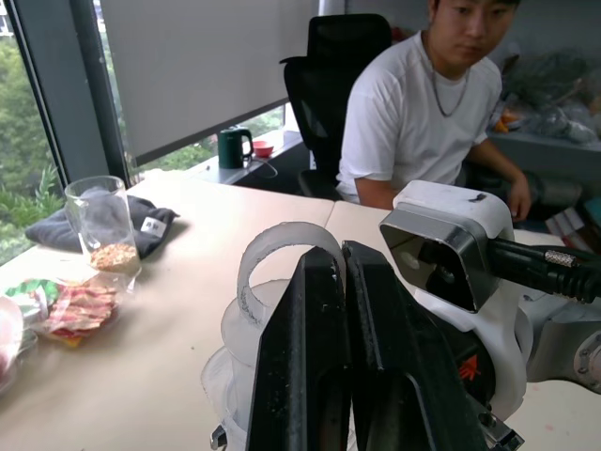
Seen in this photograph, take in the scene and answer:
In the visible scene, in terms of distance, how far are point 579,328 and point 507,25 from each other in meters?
0.832

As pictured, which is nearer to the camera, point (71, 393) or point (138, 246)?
point (71, 393)

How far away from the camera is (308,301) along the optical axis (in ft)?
0.230

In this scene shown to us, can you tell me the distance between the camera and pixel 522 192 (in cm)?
104.4

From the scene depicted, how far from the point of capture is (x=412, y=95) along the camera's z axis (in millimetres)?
865

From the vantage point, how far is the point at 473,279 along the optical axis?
130mm

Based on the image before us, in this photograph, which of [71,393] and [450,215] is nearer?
[450,215]

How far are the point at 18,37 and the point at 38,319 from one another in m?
0.720

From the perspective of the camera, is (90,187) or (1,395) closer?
(1,395)

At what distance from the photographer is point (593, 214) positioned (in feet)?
4.181

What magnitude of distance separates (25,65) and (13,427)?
777 millimetres

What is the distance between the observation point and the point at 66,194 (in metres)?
0.380

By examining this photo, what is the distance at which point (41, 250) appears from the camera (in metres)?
0.473

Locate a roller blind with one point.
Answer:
[206,67]

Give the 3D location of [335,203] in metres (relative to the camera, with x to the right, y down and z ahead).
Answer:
(0.062, -0.043, 0.666)

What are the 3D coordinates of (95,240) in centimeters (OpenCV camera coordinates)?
(-23.2, 1.4, 41.3)

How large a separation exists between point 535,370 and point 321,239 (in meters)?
0.166

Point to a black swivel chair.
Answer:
(344, 67)

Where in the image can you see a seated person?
[441,104]

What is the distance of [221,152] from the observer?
4.585 feet
